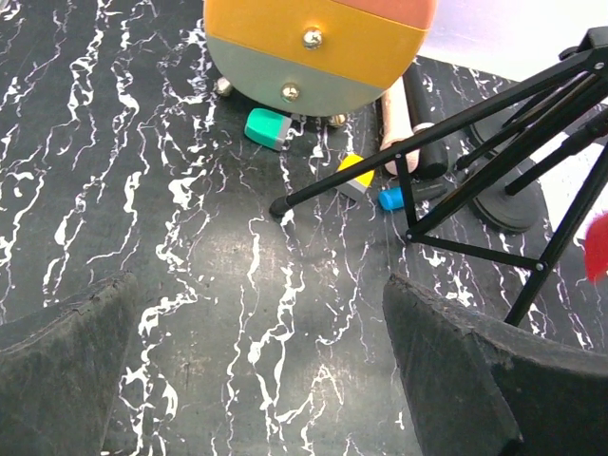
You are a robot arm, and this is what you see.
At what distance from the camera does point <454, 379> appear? About 9.8 cm from the camera.
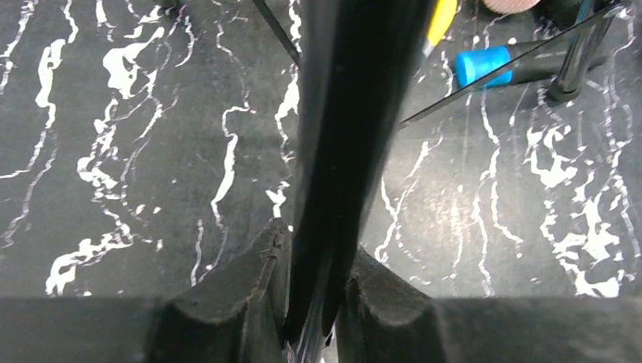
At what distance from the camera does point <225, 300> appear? About 7.8 cm from the camera.
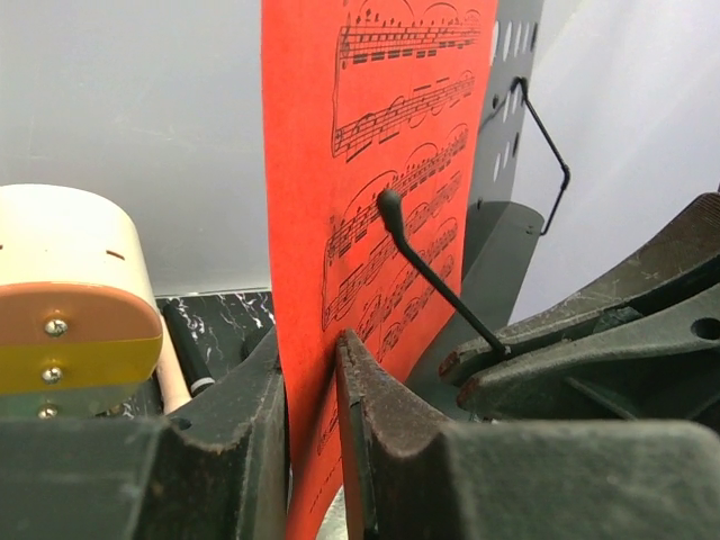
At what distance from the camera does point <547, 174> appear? About 91.1 cm from the camera.
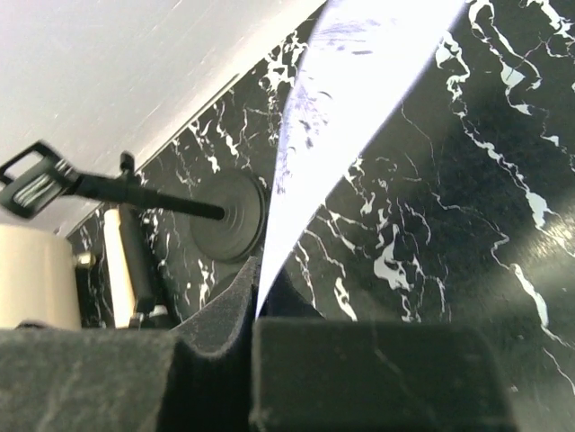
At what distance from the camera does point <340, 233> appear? About 38.3 cm from the camera.
